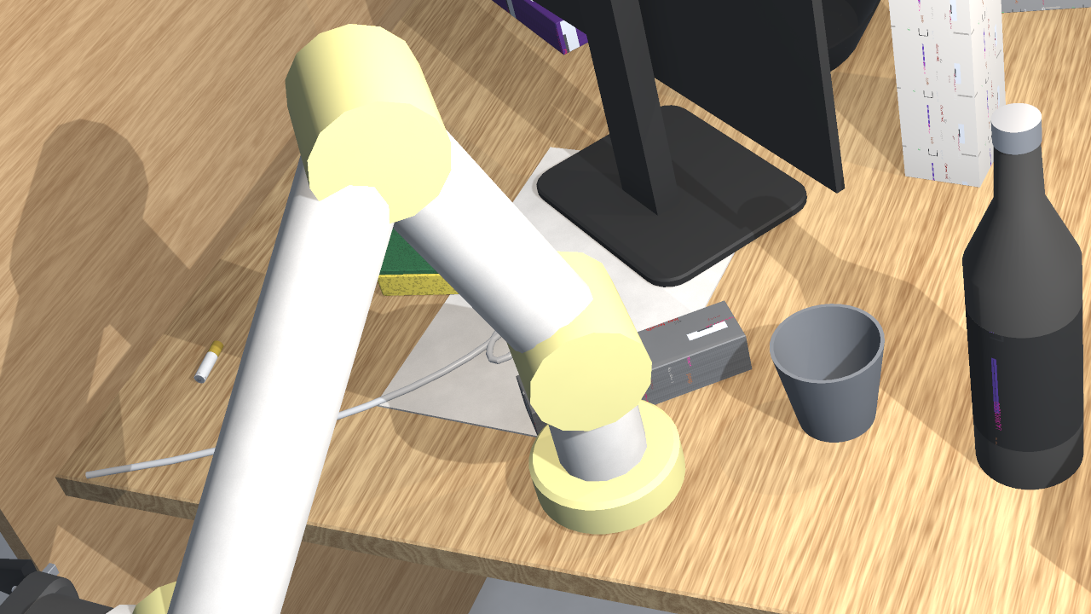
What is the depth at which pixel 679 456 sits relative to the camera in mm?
1268

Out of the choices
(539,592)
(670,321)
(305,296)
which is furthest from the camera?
(539,592)

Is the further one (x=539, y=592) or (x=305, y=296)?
(x=539, y=592)

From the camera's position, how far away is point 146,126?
1.631 m

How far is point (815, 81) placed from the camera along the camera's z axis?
3.978ft

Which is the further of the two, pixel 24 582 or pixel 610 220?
pixel 610 220

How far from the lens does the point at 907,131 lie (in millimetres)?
1461

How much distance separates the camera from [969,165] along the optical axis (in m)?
1.453

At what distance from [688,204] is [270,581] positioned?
2.028ft

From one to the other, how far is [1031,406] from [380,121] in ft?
1.599

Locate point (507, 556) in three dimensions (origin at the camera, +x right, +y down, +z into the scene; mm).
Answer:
(-28, 186, 1269)

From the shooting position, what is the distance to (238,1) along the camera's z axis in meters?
1.743

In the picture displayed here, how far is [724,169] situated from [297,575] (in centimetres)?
75.4

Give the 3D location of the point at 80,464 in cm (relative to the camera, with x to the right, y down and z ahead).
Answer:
(-39.6, 13.4, 144.8)

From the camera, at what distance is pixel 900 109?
144.9 cm

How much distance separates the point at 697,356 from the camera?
1.331 metres

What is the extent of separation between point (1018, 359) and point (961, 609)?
17.4cm
